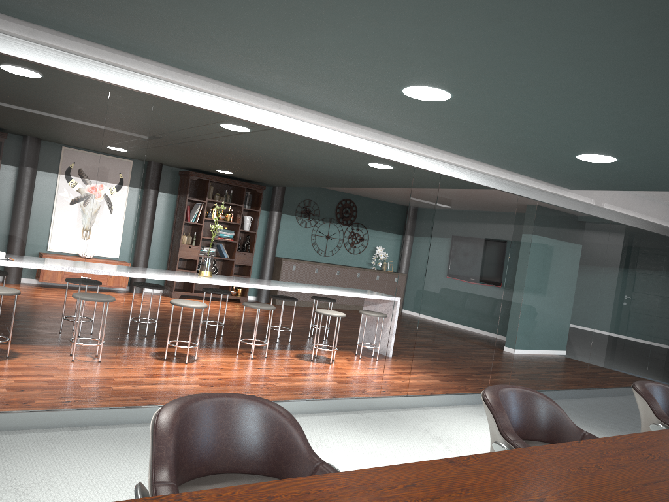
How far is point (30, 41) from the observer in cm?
287

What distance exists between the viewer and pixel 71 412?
315 cm

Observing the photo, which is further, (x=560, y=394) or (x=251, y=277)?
(x=251, y=277)

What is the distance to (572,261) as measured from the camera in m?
5.74

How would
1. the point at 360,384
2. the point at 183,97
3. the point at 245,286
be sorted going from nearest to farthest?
the point at 183,97, the point at 360,384, the point at 245,286

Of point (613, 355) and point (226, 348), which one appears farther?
point (613, 355)

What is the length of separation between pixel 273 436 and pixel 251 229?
8.45 metres

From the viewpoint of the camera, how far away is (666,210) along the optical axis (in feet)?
21.4

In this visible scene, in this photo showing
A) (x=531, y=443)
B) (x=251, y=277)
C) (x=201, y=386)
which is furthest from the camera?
(x=251, y=277)

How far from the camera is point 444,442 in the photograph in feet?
12.8

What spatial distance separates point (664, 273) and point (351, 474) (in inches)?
266

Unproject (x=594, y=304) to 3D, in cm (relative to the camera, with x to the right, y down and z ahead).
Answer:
(270, 55, 603)

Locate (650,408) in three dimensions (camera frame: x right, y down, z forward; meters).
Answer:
(1.44, 0.71, 2.63)

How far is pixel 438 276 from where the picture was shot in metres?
4.68

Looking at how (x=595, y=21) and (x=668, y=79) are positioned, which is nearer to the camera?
(x=595, y=21)

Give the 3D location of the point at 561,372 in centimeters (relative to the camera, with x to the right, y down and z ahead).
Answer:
(228, 122, 581)

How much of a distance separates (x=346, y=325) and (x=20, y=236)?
633 centimetres

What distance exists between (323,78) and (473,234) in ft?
7.85

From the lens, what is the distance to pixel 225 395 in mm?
1543

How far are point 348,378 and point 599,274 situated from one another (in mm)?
2879

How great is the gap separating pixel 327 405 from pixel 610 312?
12.1ft

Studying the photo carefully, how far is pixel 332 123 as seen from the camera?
3.85m

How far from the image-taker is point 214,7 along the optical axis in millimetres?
2229
